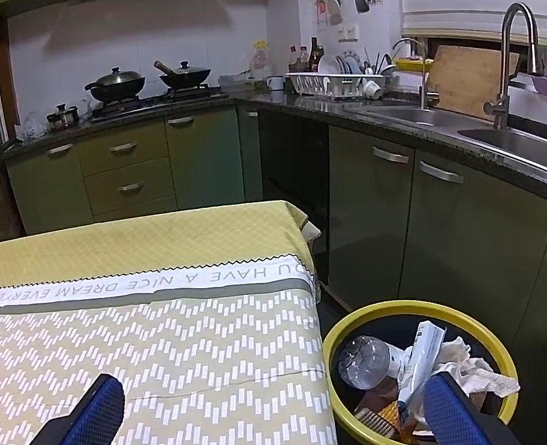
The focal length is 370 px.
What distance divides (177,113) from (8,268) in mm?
1472

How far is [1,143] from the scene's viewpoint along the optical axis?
153.7 centimetres

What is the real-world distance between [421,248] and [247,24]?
2077 millimetres

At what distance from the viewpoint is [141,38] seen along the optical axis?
204.6 centimetres

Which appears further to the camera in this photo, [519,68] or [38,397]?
[519,68]

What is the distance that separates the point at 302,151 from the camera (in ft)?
4.685

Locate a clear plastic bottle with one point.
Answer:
(363, 360)

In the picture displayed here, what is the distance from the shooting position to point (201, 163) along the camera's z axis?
197.7 cm

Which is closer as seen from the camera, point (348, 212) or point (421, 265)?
point (421, 265)

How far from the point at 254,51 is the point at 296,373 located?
250.1 centimetres

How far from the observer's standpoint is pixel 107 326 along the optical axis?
1.219 feet

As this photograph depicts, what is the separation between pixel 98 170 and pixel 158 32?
40.65 inches

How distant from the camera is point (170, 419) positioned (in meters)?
0.261

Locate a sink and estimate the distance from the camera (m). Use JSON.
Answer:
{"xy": [531, 149], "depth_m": 0.775}

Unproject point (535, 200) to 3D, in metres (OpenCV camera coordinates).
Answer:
(0.507, -0.062, 0.586)

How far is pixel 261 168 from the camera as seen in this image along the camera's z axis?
1.834 m

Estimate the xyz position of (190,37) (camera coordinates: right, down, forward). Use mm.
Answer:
(-531, -1237, 2182)

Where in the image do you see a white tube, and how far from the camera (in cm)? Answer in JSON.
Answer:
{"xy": [423, 357], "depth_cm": 34.9}

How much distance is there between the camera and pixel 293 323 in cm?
36.7

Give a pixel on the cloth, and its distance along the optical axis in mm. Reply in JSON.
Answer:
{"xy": [93, 339], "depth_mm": 353}

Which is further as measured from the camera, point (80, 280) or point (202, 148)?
point (202, 148)
